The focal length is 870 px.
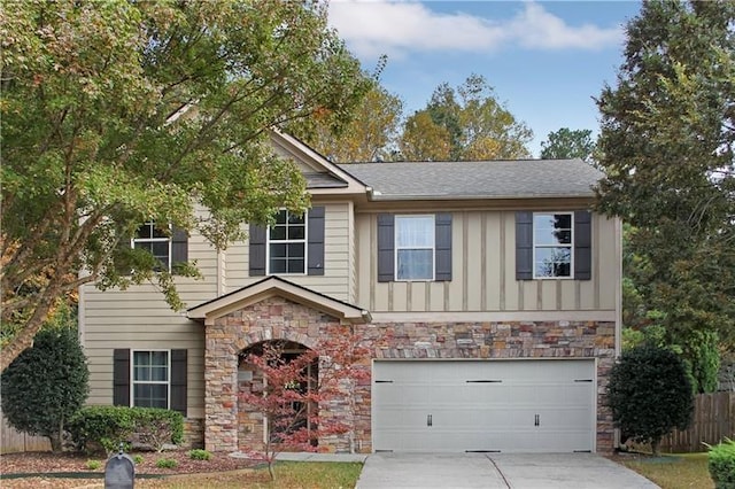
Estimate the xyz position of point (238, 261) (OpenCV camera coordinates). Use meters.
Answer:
(-2.63, 0.34, 17.80)

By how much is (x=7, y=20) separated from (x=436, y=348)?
11317 millimetres

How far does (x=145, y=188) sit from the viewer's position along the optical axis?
10812 mm

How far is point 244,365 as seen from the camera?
17516 mm

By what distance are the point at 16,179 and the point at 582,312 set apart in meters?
11.5

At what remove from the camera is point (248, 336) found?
55.2 feet

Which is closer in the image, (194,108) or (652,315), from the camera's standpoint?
(194,108)

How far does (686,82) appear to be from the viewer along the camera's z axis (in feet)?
40.5

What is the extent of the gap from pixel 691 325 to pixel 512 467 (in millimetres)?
3832

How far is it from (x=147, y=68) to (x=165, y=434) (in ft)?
26.1

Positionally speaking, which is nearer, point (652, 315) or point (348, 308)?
point (348, 308)

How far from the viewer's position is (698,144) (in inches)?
496

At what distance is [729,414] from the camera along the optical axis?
771 inches

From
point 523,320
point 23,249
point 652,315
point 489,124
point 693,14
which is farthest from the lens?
point 489,124

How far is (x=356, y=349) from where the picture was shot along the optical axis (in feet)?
46.1

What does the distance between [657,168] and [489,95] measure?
21.5 m

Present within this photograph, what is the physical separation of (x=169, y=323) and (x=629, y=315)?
14.1 meters

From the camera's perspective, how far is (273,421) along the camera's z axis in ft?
45.4

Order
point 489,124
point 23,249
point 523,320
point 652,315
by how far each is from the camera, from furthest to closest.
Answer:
point 489,124 > point 652,315 > point 523,320 > point 23,249

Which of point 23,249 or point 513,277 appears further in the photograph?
point 513,277

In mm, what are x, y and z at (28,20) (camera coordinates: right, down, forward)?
(-3406, -2253, 8766)

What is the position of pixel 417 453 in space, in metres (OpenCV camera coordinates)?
(1.00, 4.18, 17.41)

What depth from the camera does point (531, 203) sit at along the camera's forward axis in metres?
17.8
